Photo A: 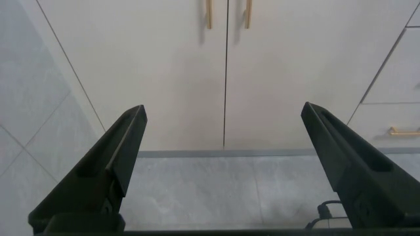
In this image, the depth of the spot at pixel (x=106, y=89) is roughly 22.5 in.
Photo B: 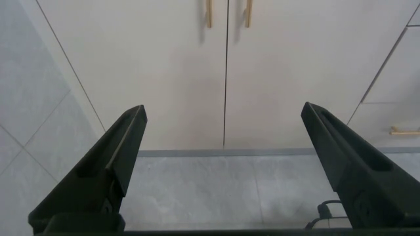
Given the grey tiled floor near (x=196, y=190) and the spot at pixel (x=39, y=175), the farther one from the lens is the grey tiled floor near (x=196, y=190).
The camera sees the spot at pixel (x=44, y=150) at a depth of 20.1 in.
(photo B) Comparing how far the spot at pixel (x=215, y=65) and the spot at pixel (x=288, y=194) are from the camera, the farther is the spot at pixel (x=288, y=194).
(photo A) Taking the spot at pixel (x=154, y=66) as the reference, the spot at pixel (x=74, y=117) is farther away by 3.2 in.
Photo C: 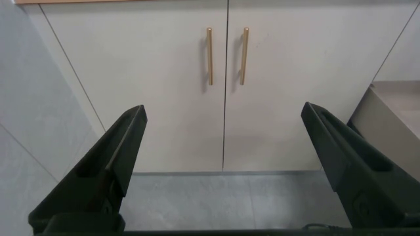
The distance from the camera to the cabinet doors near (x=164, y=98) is 23.4 in.
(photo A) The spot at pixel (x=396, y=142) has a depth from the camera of 29.3 in.
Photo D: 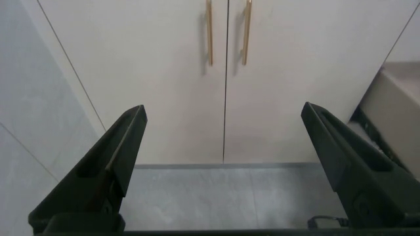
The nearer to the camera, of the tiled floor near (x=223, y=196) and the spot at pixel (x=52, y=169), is the spot at pixel (x=52, y=169).
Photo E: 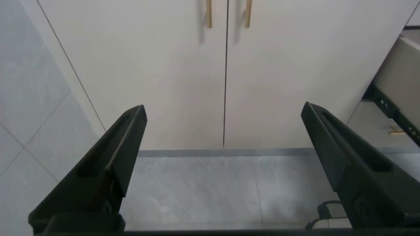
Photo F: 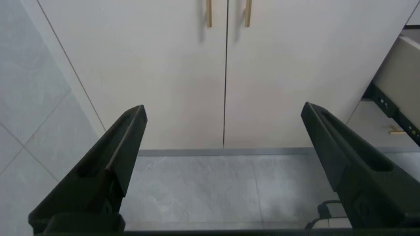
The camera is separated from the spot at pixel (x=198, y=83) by 22.3 in.
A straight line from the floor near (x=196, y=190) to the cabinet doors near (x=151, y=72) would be 17.7 in long.
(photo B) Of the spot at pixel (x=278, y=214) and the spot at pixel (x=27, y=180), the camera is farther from the spot at pixel (x=278, y=214).
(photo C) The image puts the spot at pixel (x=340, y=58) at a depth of 20.4 in.
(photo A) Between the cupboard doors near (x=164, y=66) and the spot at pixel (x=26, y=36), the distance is 11.5 in.
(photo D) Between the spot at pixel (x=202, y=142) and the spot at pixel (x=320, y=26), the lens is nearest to the spot at pixel (x=320, y=26).
